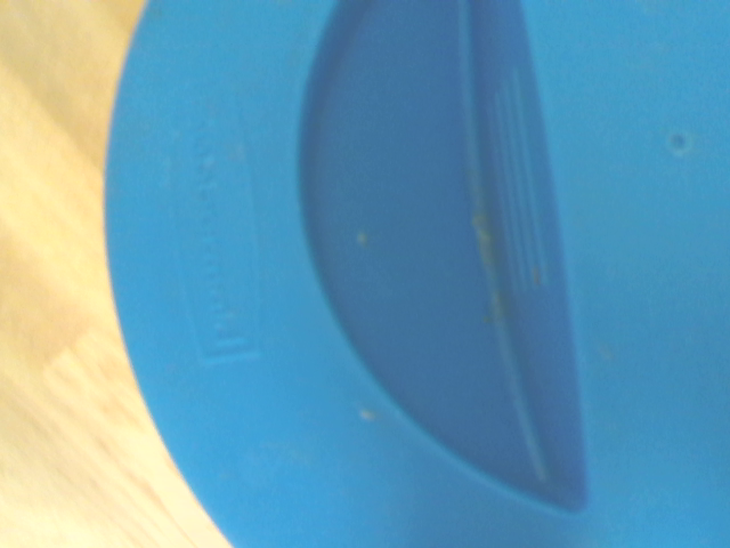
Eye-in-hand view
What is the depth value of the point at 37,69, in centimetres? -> 36.0
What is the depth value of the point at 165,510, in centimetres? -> 44.0
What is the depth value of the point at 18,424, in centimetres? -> 40.2
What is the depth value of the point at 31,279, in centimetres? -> 38.5
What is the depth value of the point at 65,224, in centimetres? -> 38.4
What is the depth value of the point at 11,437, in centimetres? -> 40.3
